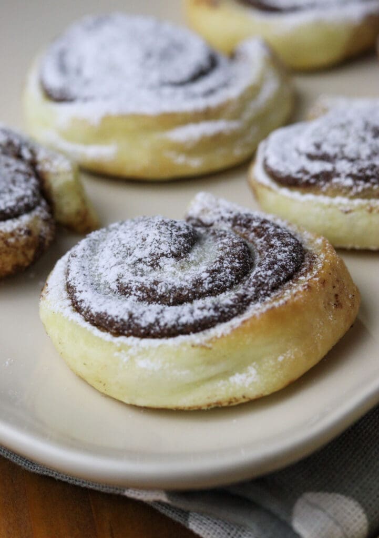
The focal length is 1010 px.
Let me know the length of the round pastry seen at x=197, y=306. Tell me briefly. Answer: Taking its longest dimension, the round pastry seen at x=197, y=306 measures about 3.1 in.
